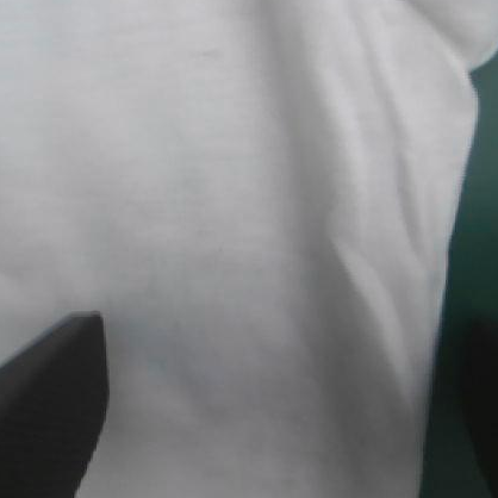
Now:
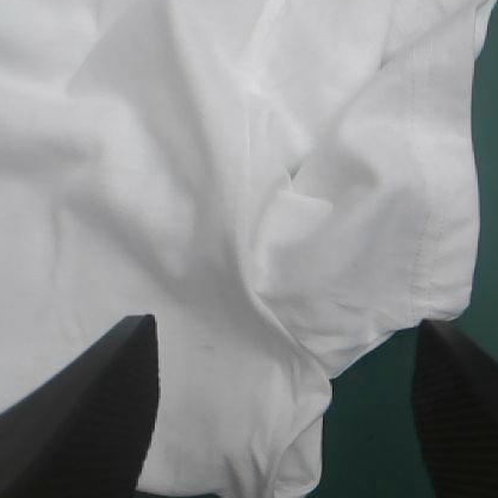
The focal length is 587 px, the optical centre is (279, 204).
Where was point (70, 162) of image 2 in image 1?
out of view
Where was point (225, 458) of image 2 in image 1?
out of view
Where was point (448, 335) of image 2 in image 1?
on the gripper
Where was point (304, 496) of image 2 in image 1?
out of view
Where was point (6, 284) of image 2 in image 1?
out of view
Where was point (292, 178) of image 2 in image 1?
out of view
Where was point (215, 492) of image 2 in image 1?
out of view
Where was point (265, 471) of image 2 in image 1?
out of view
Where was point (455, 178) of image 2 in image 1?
out of view
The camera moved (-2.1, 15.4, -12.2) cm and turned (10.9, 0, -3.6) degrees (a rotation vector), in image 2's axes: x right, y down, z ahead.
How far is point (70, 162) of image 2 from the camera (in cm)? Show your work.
Same point in image 1: out of view, so can't triangulate
Depth by eye ~ 25.6 cm
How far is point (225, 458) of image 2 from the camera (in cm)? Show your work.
Same point in image 1: out of view, so can't triangulate
Depth by eye ~ 24.5 cm
